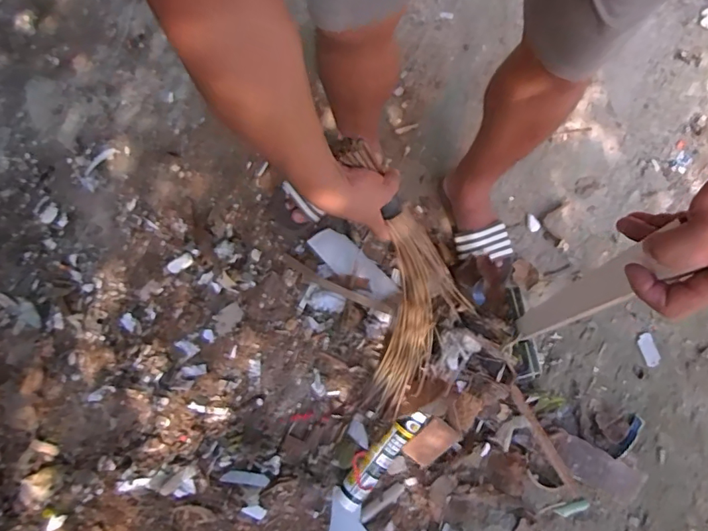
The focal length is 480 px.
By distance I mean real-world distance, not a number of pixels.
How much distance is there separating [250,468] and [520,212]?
747 mm

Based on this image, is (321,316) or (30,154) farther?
(30,154)

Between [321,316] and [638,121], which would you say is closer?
[321,316]

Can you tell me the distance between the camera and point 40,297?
1.02 meters

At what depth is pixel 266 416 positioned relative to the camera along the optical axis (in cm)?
94.5

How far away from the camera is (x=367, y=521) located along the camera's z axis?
88.6cm

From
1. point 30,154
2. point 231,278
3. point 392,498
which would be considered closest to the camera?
point 392,498

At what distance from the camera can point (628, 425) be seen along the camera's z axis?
0.88 meters

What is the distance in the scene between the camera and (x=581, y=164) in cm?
103.0

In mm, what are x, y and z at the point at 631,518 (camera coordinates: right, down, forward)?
(487, 443, 839)

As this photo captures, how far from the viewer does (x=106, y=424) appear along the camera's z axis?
0.97 metres

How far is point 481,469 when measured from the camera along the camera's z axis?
34.20 inches

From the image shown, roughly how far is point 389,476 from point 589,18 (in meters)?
0.79

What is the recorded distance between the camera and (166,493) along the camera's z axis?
92.2 cm

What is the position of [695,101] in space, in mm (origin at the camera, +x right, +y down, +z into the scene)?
(776, -372, 1083)

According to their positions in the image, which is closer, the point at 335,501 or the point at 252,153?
the point at 335,501

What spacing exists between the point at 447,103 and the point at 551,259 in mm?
415

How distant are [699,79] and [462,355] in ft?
2.87

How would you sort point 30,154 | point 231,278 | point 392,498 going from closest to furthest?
point 392,498
point 231,278
point 30,154

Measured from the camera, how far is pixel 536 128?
696mm

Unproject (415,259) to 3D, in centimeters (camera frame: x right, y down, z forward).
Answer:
(8.9, -0.9, 68.4)

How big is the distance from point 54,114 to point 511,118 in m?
1.01

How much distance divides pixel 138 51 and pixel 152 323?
0.65 metres
